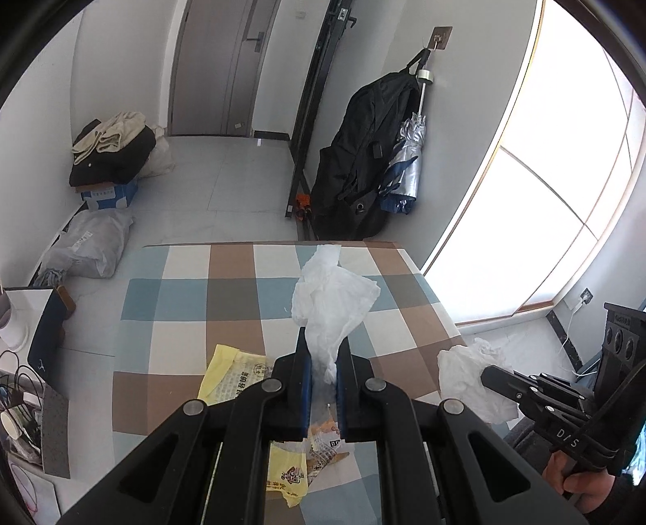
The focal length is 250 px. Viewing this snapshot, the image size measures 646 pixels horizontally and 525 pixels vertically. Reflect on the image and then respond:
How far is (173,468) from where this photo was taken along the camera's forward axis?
0.119 ft

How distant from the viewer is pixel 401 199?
484mm

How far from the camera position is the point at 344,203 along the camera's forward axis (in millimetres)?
543

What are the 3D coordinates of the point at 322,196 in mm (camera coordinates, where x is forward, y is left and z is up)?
(582, 0, 157)

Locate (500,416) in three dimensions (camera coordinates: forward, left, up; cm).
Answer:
(13.7, -14.6, -12.2)

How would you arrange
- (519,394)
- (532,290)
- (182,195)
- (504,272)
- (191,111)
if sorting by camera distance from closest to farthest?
(519,394), (504,272), (532,290), (182,195), (191,111)

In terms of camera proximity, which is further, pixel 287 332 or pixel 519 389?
pixel 287 332

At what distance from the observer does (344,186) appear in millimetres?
543

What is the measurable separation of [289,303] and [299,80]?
2.353 meters

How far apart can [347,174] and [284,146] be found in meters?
1.831

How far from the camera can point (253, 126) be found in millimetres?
2132

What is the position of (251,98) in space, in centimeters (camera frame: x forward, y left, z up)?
(191.9, 65.5, 153.6)

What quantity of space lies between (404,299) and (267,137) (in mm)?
2363

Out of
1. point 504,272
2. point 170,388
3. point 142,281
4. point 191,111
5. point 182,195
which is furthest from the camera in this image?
point 191,111

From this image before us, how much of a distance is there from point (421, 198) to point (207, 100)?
2.297m

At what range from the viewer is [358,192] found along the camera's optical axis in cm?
53.7

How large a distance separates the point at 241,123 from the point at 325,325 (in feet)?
8.301

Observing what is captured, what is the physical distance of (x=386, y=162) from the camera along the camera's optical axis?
0.492 meters

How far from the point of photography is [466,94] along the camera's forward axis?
338 millimetres

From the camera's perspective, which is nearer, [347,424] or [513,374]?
[347,424]

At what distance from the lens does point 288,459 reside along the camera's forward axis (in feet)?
0.487

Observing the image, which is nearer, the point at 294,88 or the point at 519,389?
the point at 519,389

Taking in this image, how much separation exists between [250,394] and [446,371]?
17.0 centimetres
